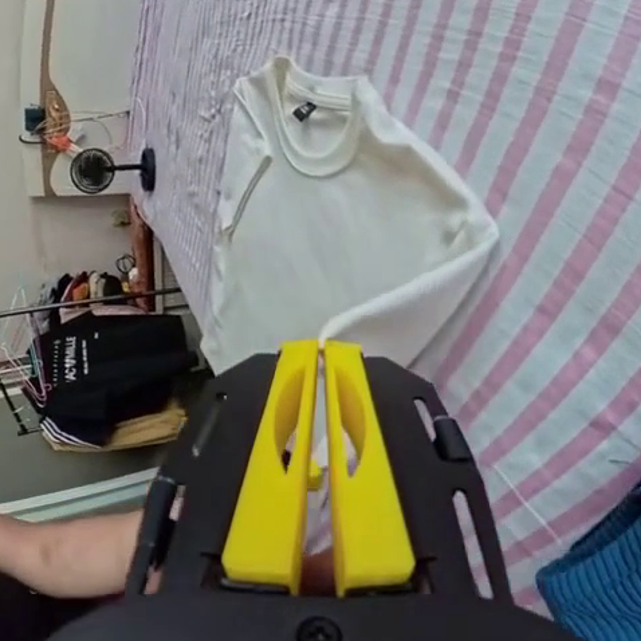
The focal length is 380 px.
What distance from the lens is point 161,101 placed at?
1.259 metres

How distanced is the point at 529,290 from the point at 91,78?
225.0 cm

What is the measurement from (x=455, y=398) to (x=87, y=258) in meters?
2.677

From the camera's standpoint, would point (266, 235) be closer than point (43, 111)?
Yes

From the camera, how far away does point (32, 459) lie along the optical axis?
200.4cm

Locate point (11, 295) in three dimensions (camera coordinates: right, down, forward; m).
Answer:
(-2.108, -0.204, 2.059)

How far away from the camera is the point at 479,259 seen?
271 millimetres

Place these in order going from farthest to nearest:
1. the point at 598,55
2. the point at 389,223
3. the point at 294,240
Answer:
the point at 294,240
the point at 389,223
the point at 598,55

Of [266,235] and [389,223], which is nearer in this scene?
[389,223]

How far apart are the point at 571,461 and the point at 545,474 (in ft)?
0.086

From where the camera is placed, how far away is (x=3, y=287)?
1.998 m

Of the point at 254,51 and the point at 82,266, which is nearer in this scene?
the point at 254,51

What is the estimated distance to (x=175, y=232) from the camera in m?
1.281

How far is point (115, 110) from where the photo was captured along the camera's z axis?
1704mm

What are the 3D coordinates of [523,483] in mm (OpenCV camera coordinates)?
(168, 132, 265)

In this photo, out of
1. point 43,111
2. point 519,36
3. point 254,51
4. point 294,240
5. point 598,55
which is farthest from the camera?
point 43,111

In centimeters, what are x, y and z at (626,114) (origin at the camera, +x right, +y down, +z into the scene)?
(19.3, -13.4, 17.1)

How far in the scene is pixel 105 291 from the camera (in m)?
2.255

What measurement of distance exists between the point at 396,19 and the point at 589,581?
49.0cm

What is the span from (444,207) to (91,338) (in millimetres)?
2057

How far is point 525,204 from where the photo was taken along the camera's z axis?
0.250 meters

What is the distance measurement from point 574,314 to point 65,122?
2311 mm

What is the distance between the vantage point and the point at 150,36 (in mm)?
1368
